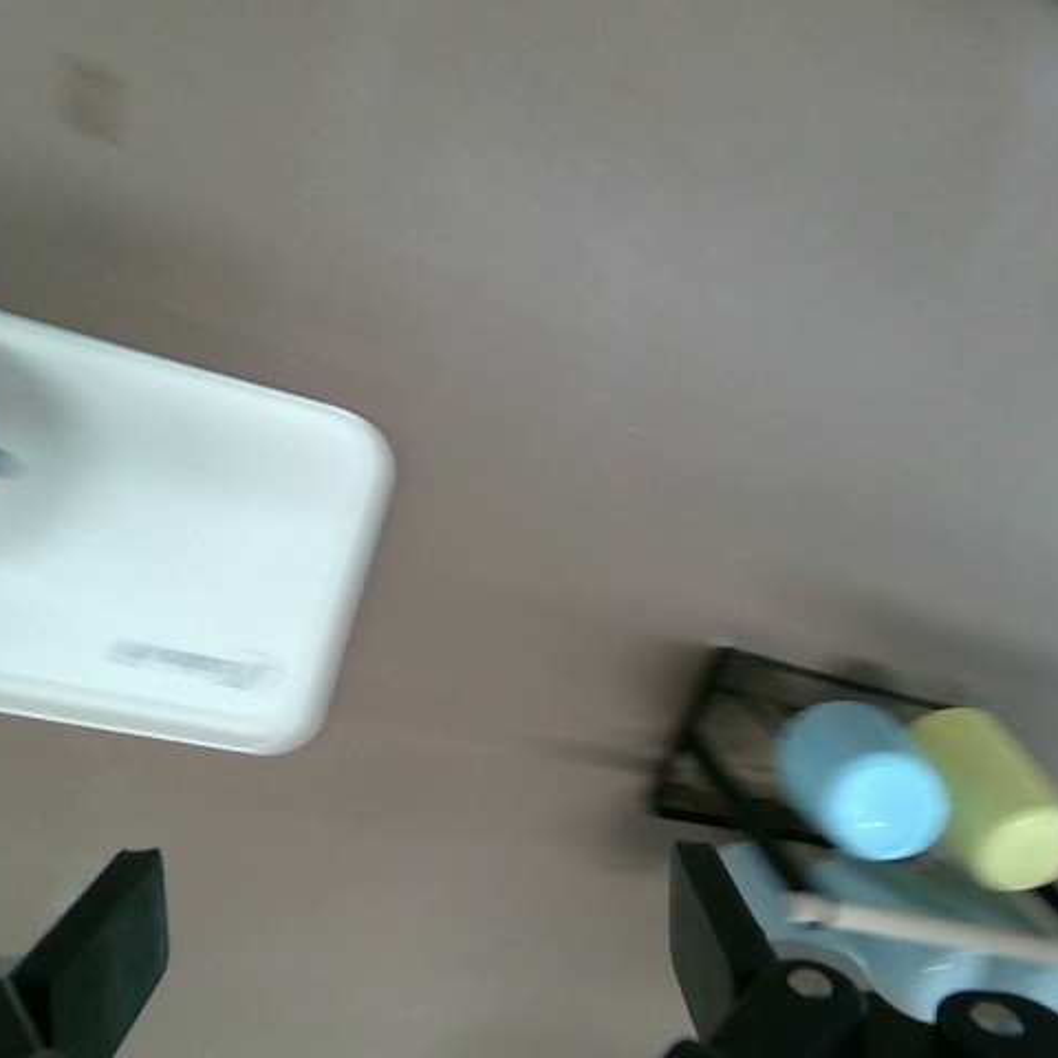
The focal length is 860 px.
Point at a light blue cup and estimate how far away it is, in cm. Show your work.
Position in the image: (854, 772)
Opposite edges: (817, 827), (907, 736)
Apparent size = √((907 − 817)² + (827 − 736)²) = 128 px
Actual size ≈ 7.0 cm
Distance from the camera = focal length × actual size ÷ apparent size = 860 × 7.0 ÷ 128 = 47.0 cm
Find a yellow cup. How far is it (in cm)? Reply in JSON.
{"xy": [1015, 832], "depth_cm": 44.7}
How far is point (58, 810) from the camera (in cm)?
52.0
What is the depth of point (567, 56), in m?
0.423
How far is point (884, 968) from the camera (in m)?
0.447
